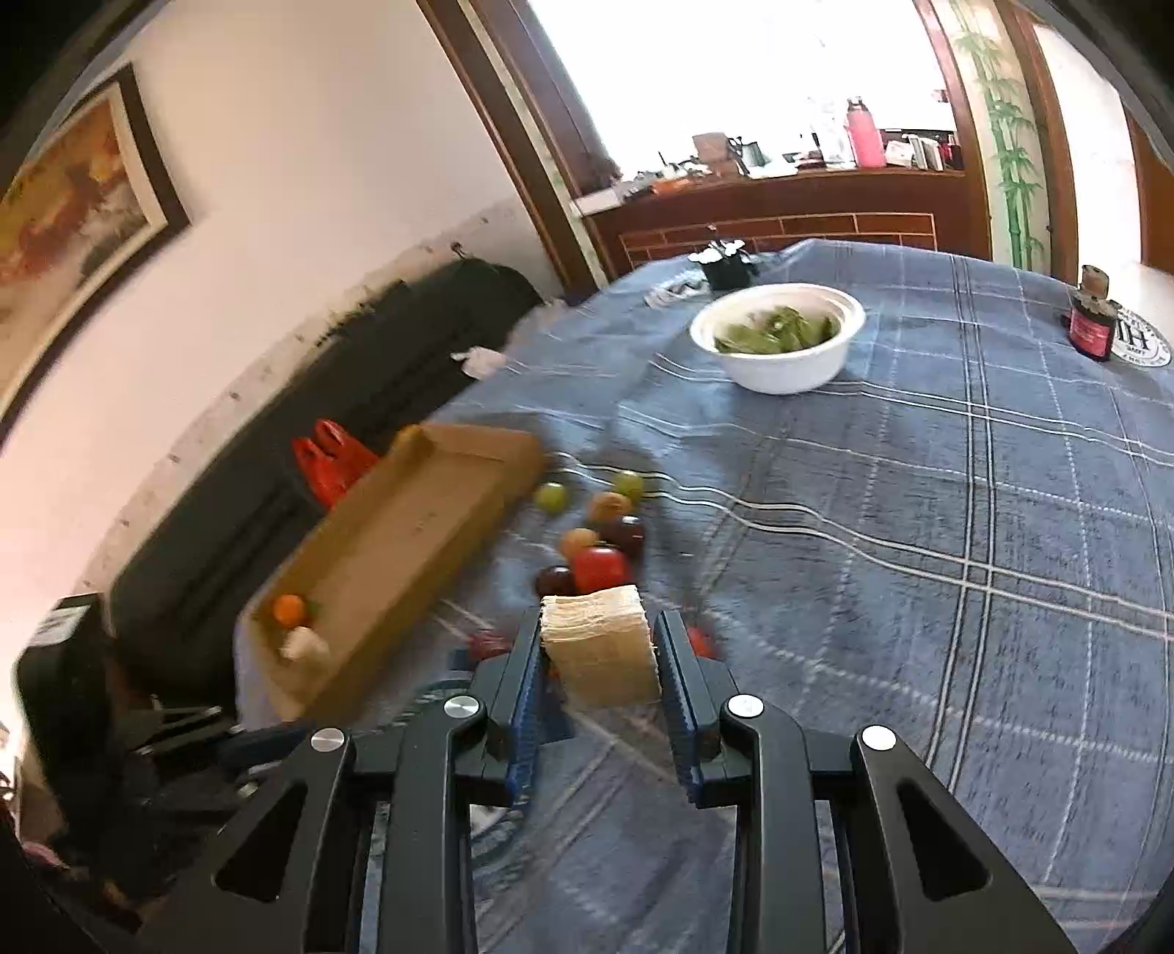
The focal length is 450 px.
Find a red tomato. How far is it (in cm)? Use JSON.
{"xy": [601, 568], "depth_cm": 25.7}
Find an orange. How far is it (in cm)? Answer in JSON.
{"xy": [291, 610], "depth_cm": 35.2}
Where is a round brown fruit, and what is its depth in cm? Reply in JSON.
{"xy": [625, 531], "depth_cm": 27.9}
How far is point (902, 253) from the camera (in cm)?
40.4
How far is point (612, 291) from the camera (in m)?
0.681
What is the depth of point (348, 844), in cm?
4.8
